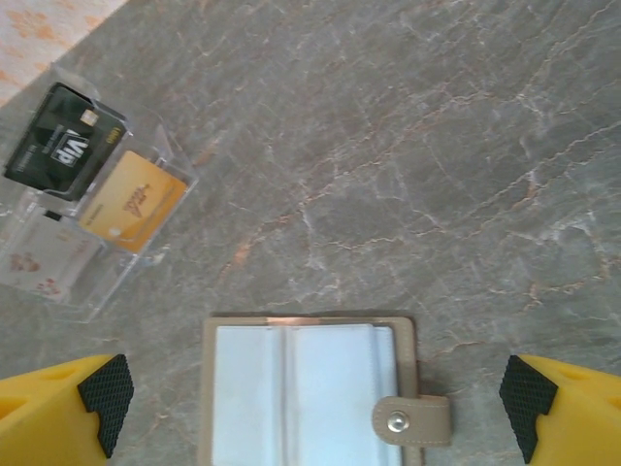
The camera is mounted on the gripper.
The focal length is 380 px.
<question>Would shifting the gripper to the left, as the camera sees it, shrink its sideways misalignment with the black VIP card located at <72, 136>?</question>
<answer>Yes.</answer>
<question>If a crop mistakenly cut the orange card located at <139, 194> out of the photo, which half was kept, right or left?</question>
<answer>Right.</answer>
